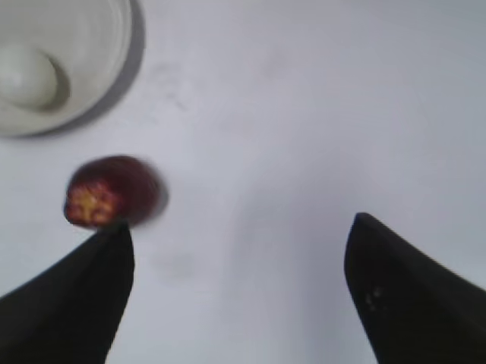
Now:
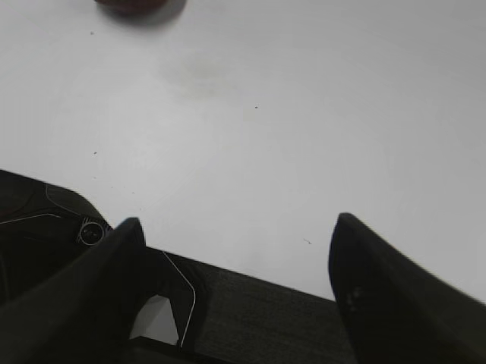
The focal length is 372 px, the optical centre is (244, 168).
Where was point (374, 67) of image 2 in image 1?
[329, 249]
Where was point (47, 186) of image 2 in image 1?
out of view
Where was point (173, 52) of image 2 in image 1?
[169, 249]
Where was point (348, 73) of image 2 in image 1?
[309, 255]
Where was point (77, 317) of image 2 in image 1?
on the gripper
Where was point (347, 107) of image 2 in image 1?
[309, 283]
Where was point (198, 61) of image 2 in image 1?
[190, 255]
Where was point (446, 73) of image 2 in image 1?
hidden
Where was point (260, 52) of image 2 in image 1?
[239, 243]
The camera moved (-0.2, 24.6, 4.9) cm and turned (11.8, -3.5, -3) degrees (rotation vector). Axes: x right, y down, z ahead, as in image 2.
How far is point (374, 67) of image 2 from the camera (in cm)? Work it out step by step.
Match in image 1: (329, 249)
Lens distortion: small
With the camera's turn undone = (329, 249) rotated by (-11.8, 3.5, 3) degrees = (354, 342)
Shift in y = 342 - 67 = 275 px
Pixels from centre = 342 - 168 = 174 px
Depth = (focal length * move down - pixels from centre * move ahead) / shift = (372 * 24.6 - 174 * 4.9) / 275 = (9151.2 - 852.6) / 275 = 8298.6 / 275 = 30.2 cm
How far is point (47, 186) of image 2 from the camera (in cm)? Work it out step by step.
Match in image 1: out of view, so can't triangulate
Depth by eye ≈ 28.0 cm
